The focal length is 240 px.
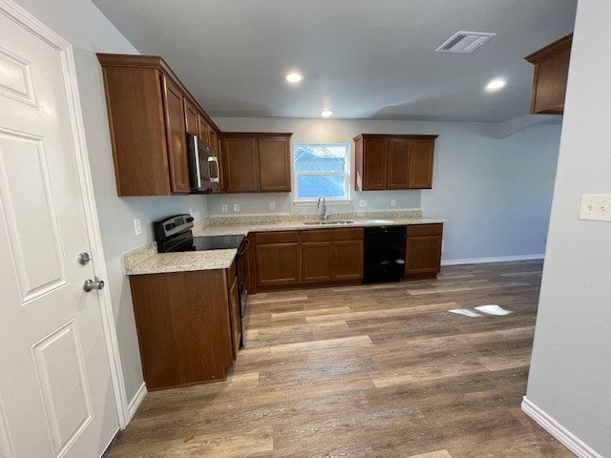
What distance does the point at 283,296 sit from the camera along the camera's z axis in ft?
11.0

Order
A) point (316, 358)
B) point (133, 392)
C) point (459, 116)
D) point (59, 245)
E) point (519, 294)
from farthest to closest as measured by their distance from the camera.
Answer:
point (459, 116), point (519, 294), point (316, 358), point (133, 392), point (59, 245)

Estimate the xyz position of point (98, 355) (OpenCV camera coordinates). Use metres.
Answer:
(-1.14, 0.70, 1.34)

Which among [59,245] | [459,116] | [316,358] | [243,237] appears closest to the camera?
[59,245]

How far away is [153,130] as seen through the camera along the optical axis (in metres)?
1.51

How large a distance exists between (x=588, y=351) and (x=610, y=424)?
0.32 metres

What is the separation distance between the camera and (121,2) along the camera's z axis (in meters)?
1.40

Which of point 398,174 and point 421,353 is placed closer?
point 421,353

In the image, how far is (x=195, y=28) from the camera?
64.6 inches

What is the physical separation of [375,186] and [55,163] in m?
3.52

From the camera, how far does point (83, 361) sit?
4.01 feet

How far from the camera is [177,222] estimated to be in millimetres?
2273

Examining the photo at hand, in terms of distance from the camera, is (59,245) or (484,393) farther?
(484,393)

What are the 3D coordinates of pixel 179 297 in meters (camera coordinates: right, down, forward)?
(-0.88, 0.48, 1.69)

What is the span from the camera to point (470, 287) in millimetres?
3457

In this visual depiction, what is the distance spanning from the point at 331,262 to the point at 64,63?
3090 millimetres

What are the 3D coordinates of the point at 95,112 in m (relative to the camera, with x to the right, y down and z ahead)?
(-1.18, -0.66, 1.37)

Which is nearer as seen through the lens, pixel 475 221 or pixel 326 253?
pixel 326 253

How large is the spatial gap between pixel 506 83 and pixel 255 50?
2.72m

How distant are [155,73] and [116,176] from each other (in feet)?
2.20

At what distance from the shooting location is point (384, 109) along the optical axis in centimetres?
343

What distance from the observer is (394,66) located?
2.21 meters

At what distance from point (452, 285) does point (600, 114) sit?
112 inches
